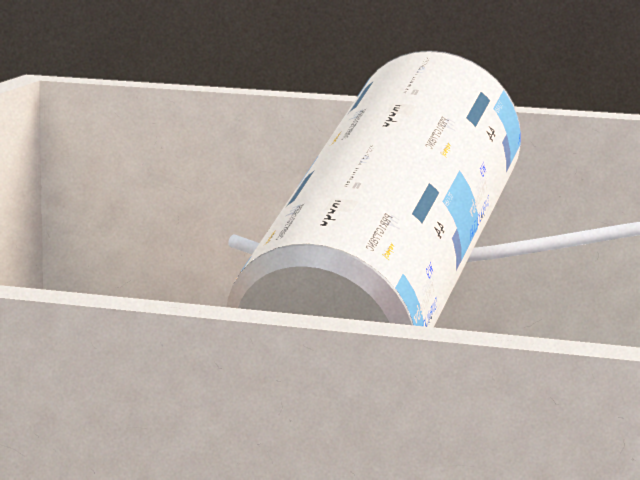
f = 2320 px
Query: how far is the surface at (90, 9) from the can at (391, 198) in real life
a) 68.7 cm b) 7.7 cm c) 15.9 cm d) 33.1 cm
Result: a
Query: Work out whether the can at (391, 198) or the surface at (12, 22) is the more distant one.
a) the surface at (12, 22) b) the can at (391, 198)
Result: a
Query: What depth would a depth sensor at the camera report for the surface at (620, 198)?
a) 258.6 cm b) 77.5 cm c) 141.5 cm d) 472.4 cm
Result: b
Query: From where this photo was taken, how far away is the surface at (321, 222)?
a) 43.0 cm b) 61.9 cm
Result: b
Query: What depth does the camera see the surface at (474, 110) at?
a) 46.5 cm b) 69.1 cm
Result: b
